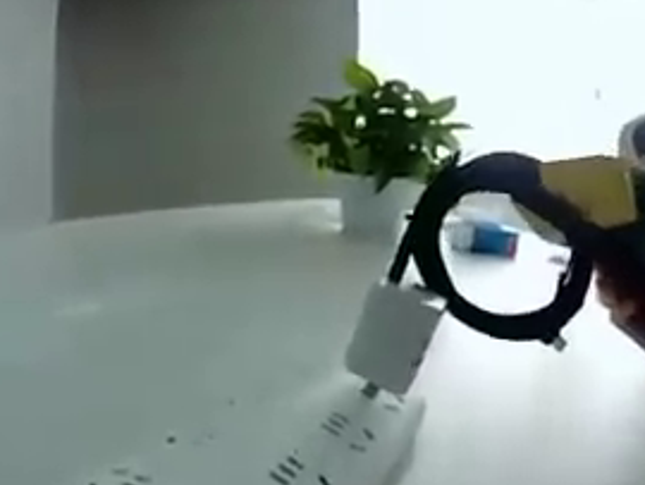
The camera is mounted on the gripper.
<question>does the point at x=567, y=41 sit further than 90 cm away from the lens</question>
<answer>yes</answer>
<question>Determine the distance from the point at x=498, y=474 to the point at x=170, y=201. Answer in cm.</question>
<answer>Estimated: 295.3 cm.</answer>
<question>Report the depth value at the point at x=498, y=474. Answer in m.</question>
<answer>Roughly 0.234 m.</answer>
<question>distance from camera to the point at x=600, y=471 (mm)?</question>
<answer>Depth: 242 mm.</answer>
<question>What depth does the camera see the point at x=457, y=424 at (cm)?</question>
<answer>28.4 cm or so.</answer>
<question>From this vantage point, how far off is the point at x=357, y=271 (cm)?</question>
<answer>Close to 66.2 cm.</answer>
